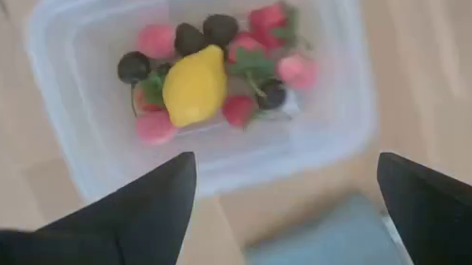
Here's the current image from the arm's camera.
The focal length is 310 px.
Hey, can you tell whether the yellow lemon at pixel (193, 84) is left or right of the gripper in this picture?
Answer:
left
In the image, does the gripper appear to the left of the produce at pixel (212, 72)? (yes/no)
Answer:
no
I need the gripper to get away from the produce at pixel (212, 72). In the image, should it go down or up?
Answer:
down
